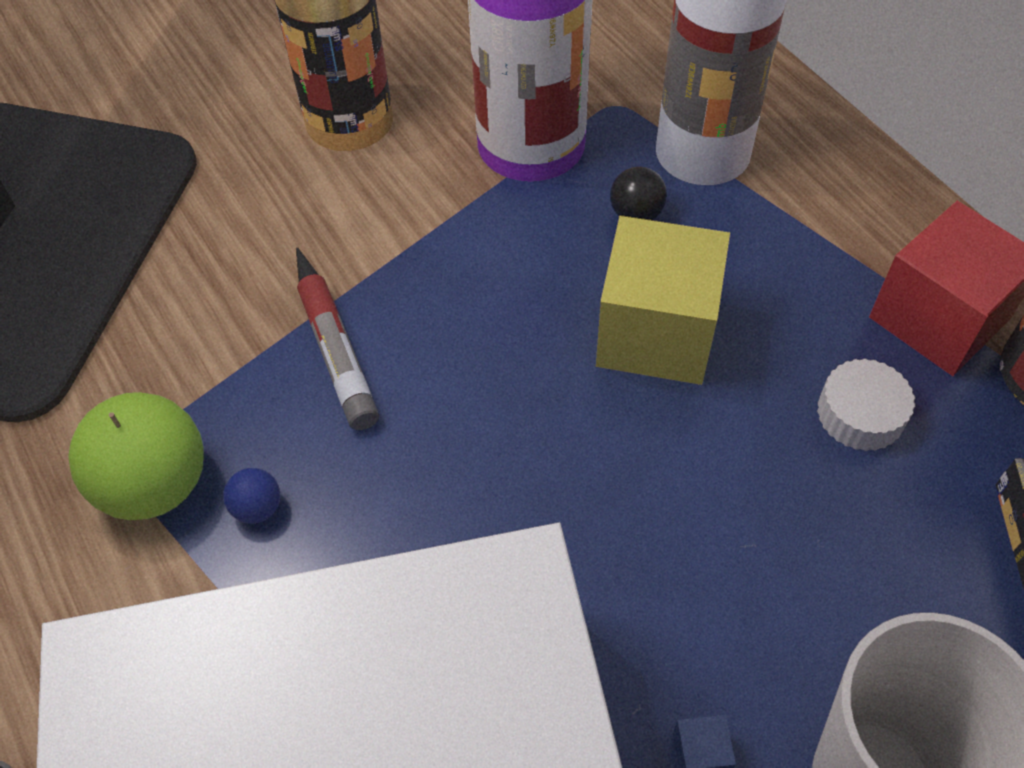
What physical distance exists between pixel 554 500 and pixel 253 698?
0.195 meters

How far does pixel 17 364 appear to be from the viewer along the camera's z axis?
594 millimetres

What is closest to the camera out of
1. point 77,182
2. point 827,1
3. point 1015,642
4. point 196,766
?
point 196,766

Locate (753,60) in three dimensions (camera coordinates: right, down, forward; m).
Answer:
(0.132, -0.177, 0.592)

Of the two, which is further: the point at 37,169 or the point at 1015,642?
the point at 37,169

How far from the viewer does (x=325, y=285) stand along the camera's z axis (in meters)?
0.615

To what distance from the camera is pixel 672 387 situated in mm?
588

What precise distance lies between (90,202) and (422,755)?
0.425 metres

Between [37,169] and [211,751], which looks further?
[37,169]

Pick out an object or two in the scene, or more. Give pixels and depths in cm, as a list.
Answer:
- ball (251, 495): 52.8 cm

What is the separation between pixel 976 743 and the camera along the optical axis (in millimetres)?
430

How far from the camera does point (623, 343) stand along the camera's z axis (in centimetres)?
57.3

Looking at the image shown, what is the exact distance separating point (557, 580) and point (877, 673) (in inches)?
5.35

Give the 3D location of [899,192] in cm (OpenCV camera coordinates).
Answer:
(23.8, -11.8, 66.4)

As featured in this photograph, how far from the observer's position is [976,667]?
0.415 metres

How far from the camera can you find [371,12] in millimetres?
626

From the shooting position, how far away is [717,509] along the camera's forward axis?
547 mm

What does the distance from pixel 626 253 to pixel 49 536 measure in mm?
329
